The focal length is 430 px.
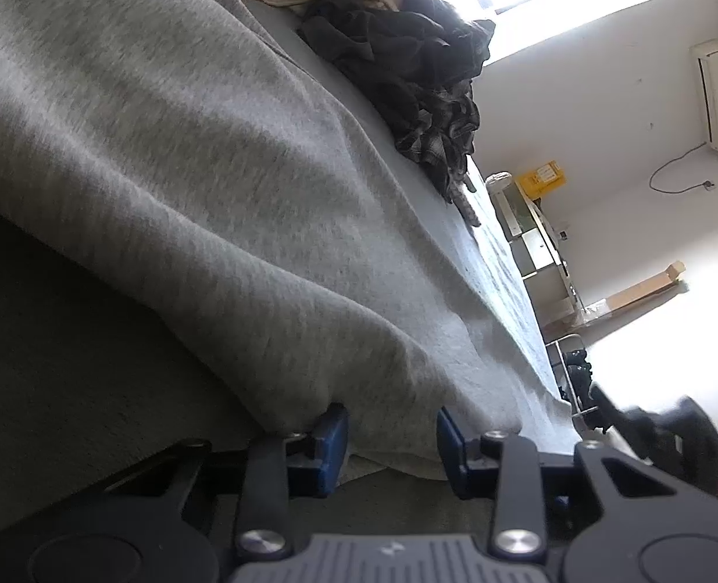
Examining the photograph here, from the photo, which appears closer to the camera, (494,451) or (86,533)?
(86,533)

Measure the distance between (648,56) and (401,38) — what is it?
8.102 feet

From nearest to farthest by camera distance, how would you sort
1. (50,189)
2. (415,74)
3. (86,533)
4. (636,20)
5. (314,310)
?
(86,533)
(50,189)
(314,310)
(415,74)
(636,20)

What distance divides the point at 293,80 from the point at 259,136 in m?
0.071

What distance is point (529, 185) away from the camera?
7.954 feet

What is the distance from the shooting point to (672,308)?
1.901m

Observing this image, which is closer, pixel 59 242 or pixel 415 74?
pixel 59 242

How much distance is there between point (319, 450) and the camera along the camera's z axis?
105 millimetres

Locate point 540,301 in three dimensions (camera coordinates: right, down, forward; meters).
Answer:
(0.980, 0.047, 2.216)

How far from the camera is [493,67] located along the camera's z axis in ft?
6.934

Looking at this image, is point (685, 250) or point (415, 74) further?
point (685, 250)

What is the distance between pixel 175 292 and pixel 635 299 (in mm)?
2458

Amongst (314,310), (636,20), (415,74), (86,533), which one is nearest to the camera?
(86,533)

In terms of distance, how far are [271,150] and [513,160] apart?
8.554ft

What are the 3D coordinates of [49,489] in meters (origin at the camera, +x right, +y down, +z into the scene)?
(-0.074, 0.045, 0.075)

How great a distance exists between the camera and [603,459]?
7.6cm

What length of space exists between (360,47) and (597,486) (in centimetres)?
49.4

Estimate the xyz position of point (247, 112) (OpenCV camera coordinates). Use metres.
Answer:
(-0.048, -0.075, 0.168)

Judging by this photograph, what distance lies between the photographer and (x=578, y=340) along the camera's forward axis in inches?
82.22

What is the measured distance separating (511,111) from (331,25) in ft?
7.251

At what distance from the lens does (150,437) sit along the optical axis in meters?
0.106

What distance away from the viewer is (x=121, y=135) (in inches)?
4.41

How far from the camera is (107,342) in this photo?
0.105m
